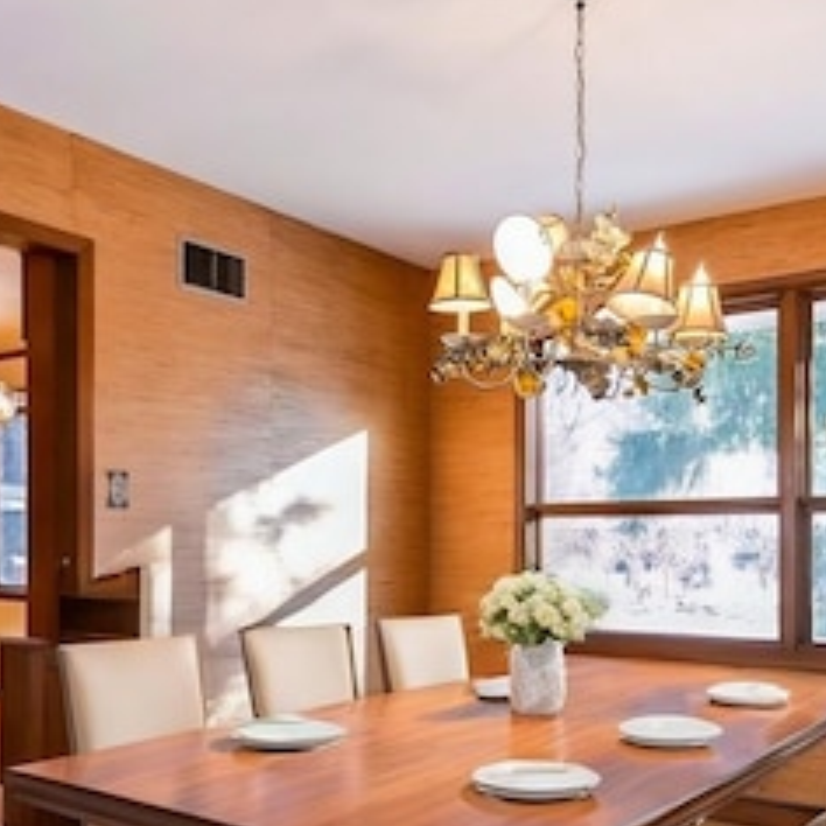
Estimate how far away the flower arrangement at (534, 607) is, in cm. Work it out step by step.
Edge pixels: (478, 606), (606, 608)
Real size ~ 34.6 cm
Size in pixels = sqrt((606 - 478)**2 + (608 - 606)**2) = 128 px
Focal length ~ 1030 px
Distance = focal length * real size / size in pixels = 1030 * 34.6 / 128 = 278.4 cm
